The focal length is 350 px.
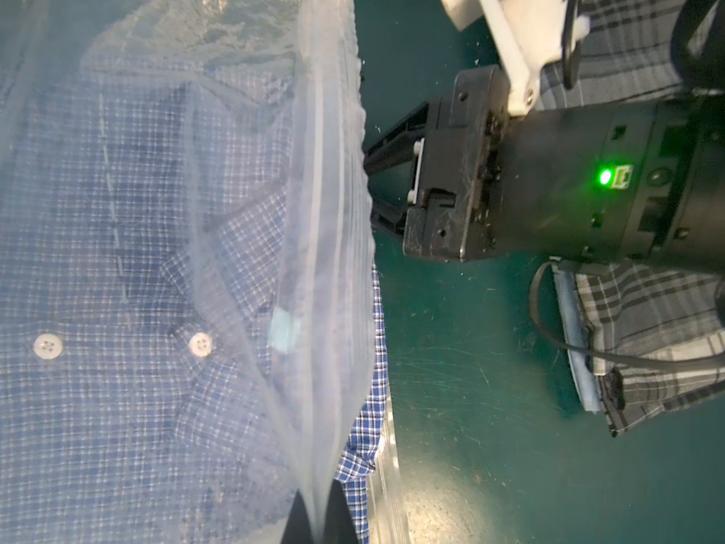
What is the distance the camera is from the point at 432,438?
23.7cm

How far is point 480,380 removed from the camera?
249 mm

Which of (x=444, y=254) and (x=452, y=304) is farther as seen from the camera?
(x=452, y=304)

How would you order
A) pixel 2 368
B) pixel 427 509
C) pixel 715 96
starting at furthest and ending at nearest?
pixel 427 509
pixel 2 368
pixel 715 96

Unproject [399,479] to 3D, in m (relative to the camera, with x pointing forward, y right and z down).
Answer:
(0.228, 0.022, 0.126)

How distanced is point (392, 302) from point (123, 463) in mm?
179

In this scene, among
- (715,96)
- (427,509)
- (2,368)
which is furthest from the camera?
(427,509)

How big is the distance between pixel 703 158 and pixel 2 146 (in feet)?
1.01

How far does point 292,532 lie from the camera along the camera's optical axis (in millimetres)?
71

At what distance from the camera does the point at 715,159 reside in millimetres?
111

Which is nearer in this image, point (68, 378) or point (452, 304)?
point (68, 378)

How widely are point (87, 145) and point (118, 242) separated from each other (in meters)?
0.06

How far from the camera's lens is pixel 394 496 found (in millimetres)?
226

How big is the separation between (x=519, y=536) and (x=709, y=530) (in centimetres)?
15.8

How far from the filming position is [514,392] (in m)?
0.26

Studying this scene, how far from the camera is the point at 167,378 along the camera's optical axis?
181mm

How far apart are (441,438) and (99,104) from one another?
0.29m

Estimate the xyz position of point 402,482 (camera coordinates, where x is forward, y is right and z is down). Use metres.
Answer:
(0.229, 0.024, 0.128)

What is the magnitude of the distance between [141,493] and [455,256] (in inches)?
7.75

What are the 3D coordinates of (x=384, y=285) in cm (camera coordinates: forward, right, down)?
(23.4, 1.3, 0.9)

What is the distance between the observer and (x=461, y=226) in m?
0.13

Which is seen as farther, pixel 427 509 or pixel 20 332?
pixel 427 509

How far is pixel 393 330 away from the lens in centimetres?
23.4
